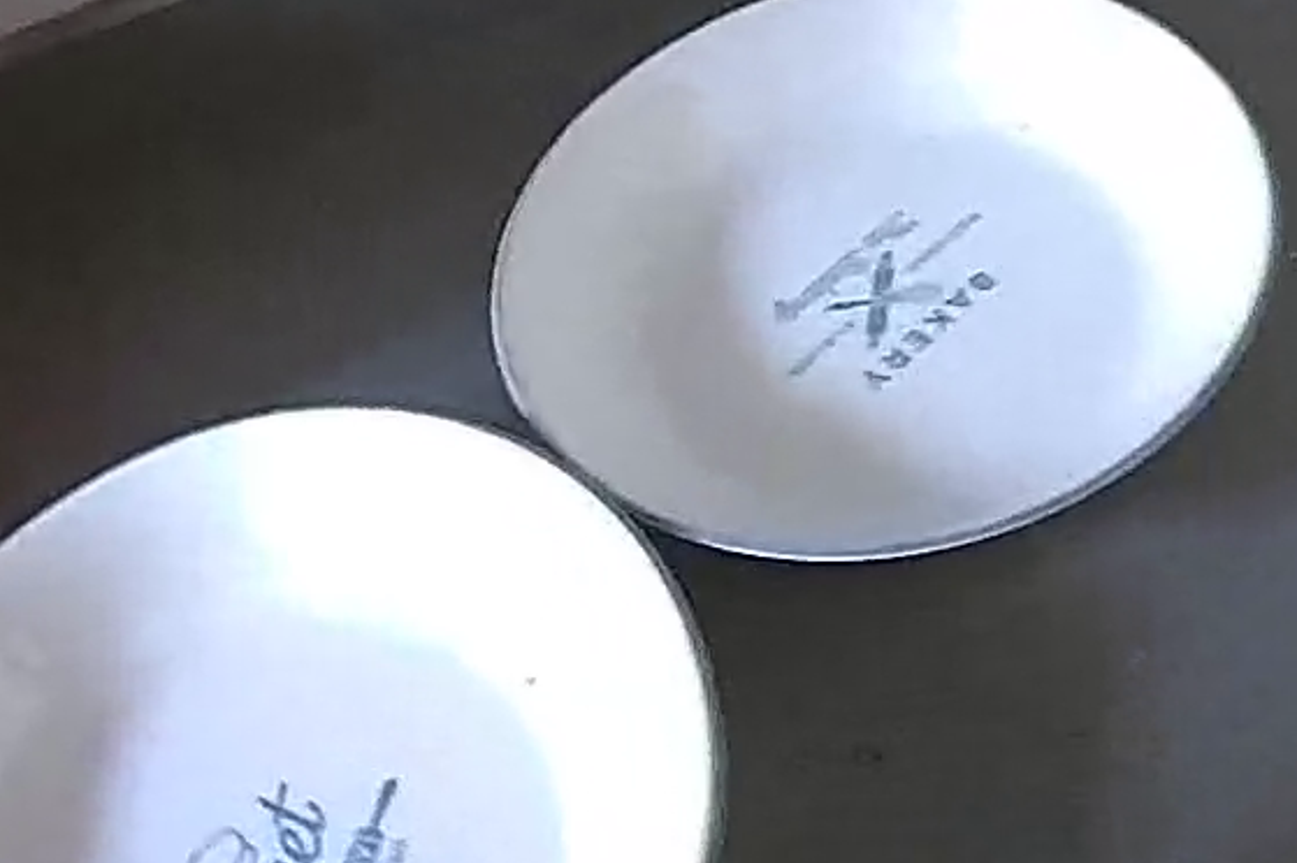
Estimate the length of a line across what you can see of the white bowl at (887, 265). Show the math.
Physical size ≈ 17.5 cm
Opposite edges: (495, 333), (1272, 196)
Apparent size = √((1272 − 495)² + (333 − 196)²) = 789 px
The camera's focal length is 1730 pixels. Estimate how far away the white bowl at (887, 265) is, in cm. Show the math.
Distance = focal length × physical size ÷ apparent size = 1730 × 17.5 ÷ 789 = 38.4 cm
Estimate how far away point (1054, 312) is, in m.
0.370
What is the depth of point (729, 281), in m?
0.409
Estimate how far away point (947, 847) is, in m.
0.315
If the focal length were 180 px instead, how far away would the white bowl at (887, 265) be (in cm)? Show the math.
Distance = focal length × physical size ÷ apparent size = 180 × 17.5 ÷ 789 = 4.0 cm
